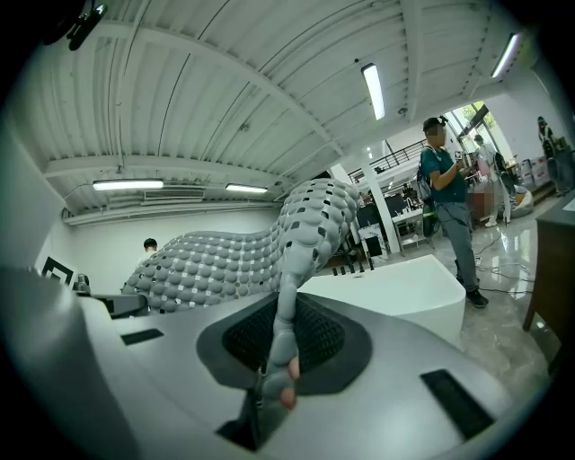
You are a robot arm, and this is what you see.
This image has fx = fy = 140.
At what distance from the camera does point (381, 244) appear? Around 247.9 cm.
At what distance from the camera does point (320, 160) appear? Around 342.9 cm.
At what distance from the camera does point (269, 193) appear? Around 443.8 cm.
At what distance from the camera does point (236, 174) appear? Around 260.2 cm.
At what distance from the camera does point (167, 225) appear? Around 256.9 cm.
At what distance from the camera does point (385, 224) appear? Around 273.1 cm.
